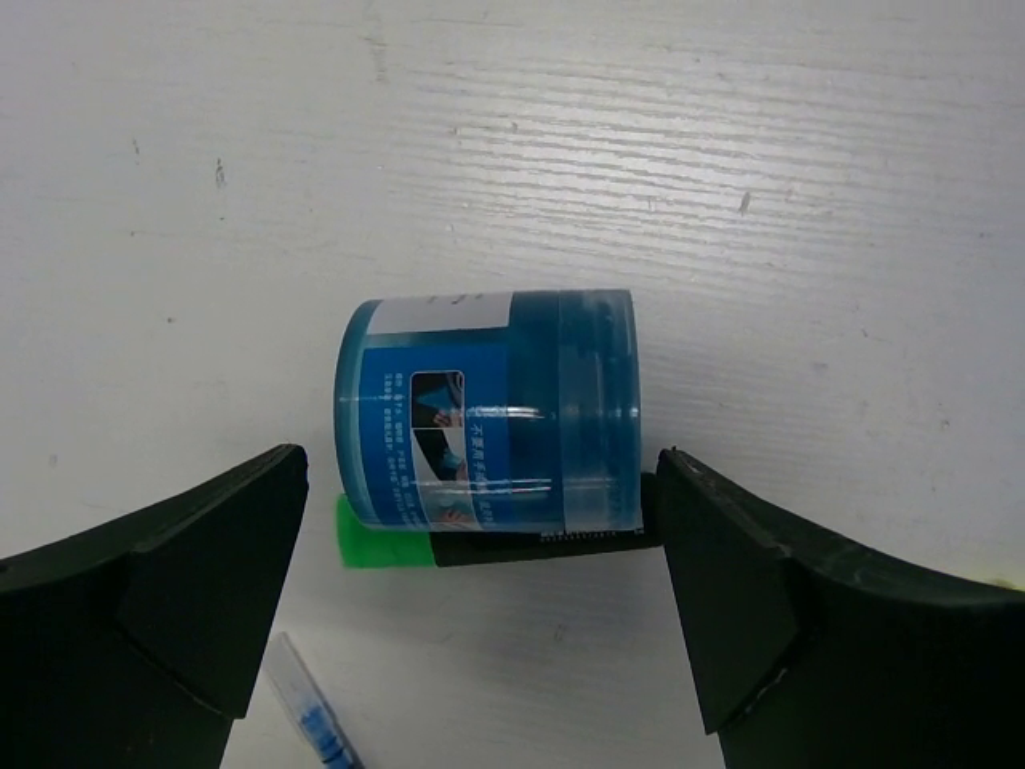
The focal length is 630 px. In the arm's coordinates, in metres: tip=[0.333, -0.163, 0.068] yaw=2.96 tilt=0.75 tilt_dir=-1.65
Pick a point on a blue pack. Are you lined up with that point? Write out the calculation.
Blue pack: pixel (489, 409)
Where the gripper would land if lowered straight down: (477, 461)
Gap right in the image ≈ 0.004 m
Gap up in the image ≈ 0.014 m
Image right, in the arm's axes = (cos(yaw), sin(yaw)) = (cos(2.96), sin(2.96)) = (-0.984, 0.181)
Image up, in the arm's axes = (-sin(yaw), cos(yaw)) = (-0.181, -0.984)
Move = gap right * image right + gap up * image up = 0.004 * (-0.984, 0.181) + 0.014 * (-0.181, -0.984) = (-0.006, -0.013) m
Goal = tip + move = (0.333, -0.163) + (-0.006, -0.013) = (0.327, -0.176) m
Distance to move = sqrt((-0.006)^2 + (-0.013)^2) = 0.014 m
Lined up (within 0.02 m)? 0.014 < 0.02, so yes
